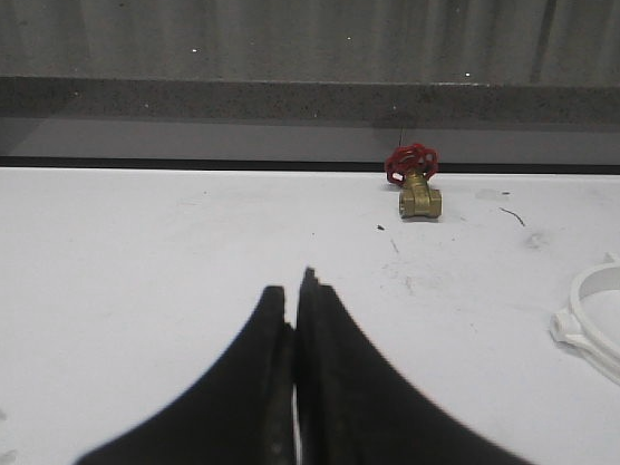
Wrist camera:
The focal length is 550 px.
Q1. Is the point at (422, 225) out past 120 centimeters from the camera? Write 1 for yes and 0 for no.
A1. 0

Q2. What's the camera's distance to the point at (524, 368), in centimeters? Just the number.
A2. 34.4

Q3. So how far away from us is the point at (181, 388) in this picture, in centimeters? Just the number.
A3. 32.4

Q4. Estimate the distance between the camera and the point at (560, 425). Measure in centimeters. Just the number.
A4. 30.9

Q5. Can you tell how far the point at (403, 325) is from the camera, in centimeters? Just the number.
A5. 37.4

